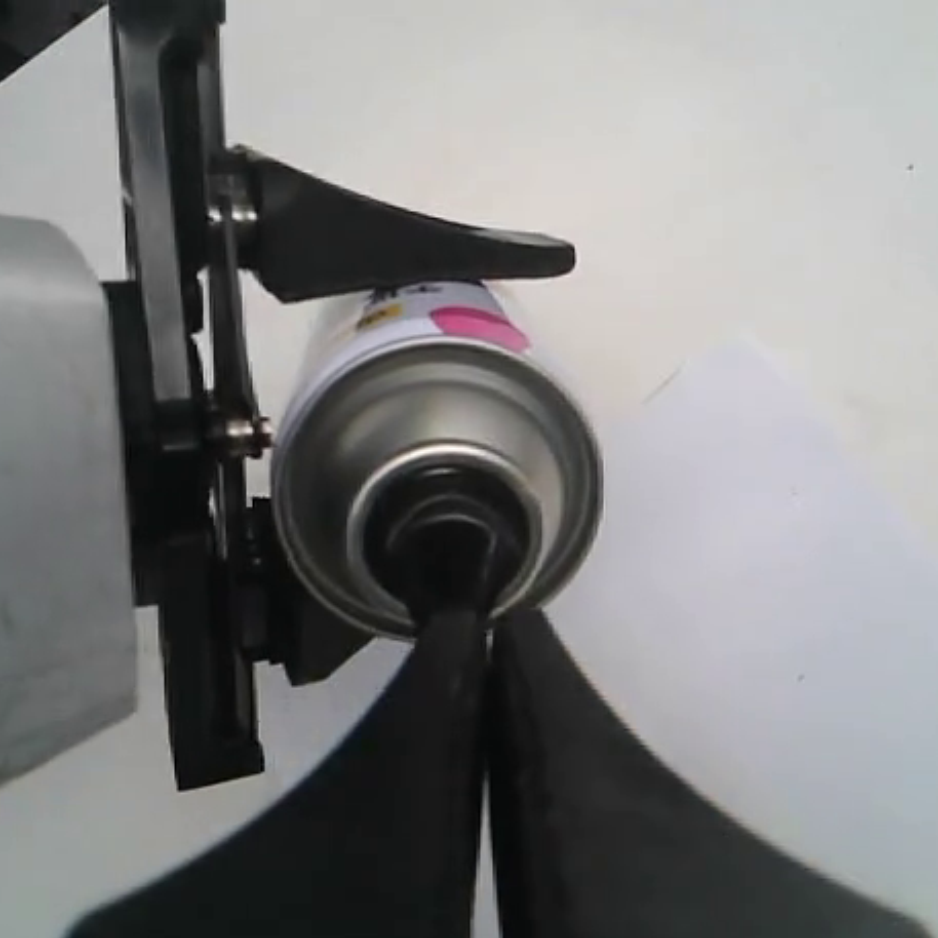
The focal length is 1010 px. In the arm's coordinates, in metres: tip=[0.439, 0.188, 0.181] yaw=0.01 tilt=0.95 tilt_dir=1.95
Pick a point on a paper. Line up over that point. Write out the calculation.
Paper: pixel (766, 624)
Going straight down, the gripper lands at: (793, 894)
Gap right in the image: about 0.003 m
Gap up in the image: about 0.076 m
Image right, in the arm's axes = (cos(yaw), sin(yaw)) = (cos(0.01), sin(0.01)) = (1.000, 0.010)
Image up, in the arm's axes = (-sin(yaw), cos(yaw)) = (-0.010, 1.000)
Move = gap right * image right + gap up * image up = 0.003 * (1.000, 0.010) + 0.076 * (-0.010, 1.000) = (0.002, 0.076) m
Target = tip + move = (0.439, 0.188) + (0.002, 0.076) = (0.441, 0.264) m
Distance to move = sqrt(0.002^2 + 0.076^2) = 0.076 m
Lined up already (within 0.02 m)? 0.076 >= 0.02, so no
